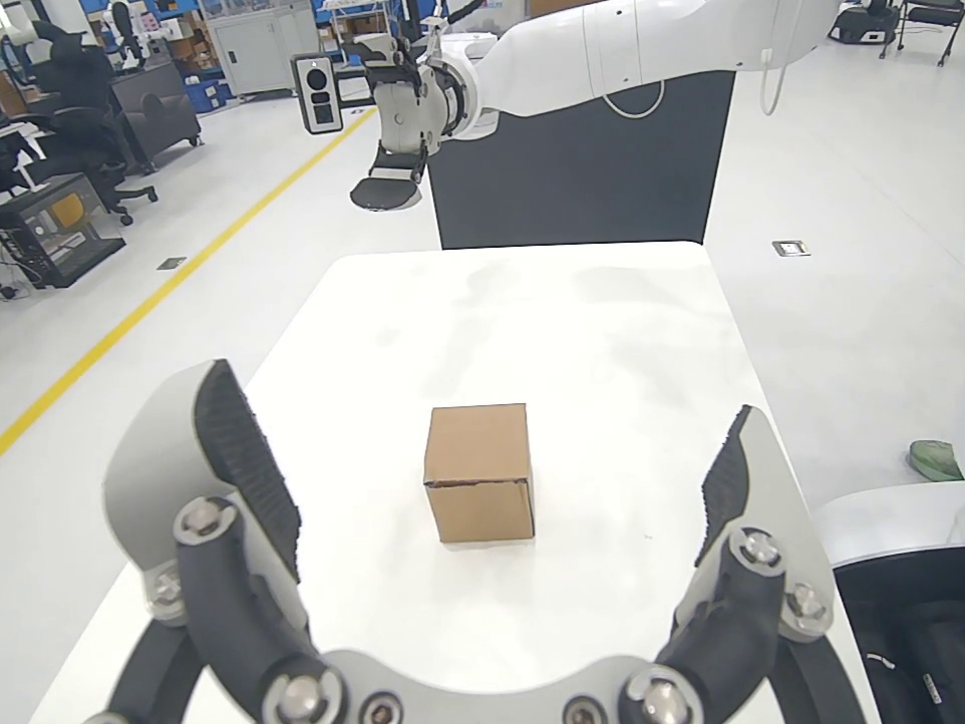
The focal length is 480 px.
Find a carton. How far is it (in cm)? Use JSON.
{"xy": [477, 474], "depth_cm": 35.6}
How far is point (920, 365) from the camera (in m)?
1.405
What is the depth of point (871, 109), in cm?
317.9
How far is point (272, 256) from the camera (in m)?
2.400
